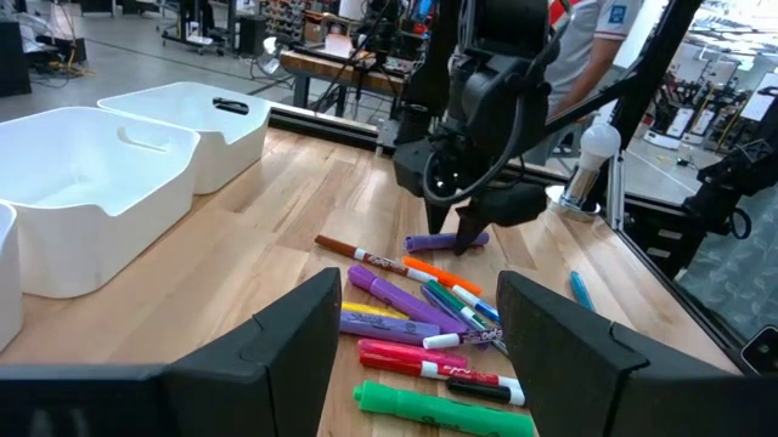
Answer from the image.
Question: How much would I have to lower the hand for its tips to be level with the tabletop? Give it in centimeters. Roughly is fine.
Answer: 17

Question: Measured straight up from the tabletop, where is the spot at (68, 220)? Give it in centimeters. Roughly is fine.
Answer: 8

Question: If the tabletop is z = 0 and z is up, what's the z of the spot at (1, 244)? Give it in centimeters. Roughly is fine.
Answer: 8

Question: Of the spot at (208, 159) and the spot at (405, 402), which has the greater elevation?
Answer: spot at (208, 159)

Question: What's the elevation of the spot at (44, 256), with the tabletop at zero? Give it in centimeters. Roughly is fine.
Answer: 5

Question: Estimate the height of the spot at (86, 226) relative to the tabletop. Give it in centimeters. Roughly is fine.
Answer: 7

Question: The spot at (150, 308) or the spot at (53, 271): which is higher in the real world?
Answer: spot at (53, 271)

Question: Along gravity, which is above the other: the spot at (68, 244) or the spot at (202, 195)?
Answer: spot at (68, 244)

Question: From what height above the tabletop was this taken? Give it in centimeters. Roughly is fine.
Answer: 24

